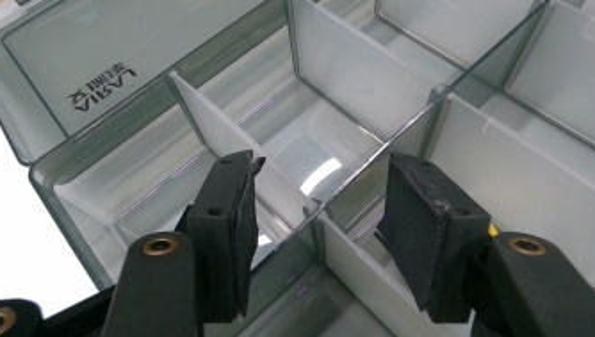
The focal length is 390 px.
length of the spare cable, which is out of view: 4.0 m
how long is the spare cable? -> 4.0 m
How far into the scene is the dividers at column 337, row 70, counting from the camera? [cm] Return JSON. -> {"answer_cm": 13.7}
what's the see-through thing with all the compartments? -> a plastic organizer box
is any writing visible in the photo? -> yes, there's some dark lettering in the upper left.
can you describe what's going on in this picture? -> a black two-jaw gripper is reaching over a see-through grey plastic organizer that's split into several compartments. the compartments in view look mostly empty, and there's dark lettering on the plastic in the upper left.
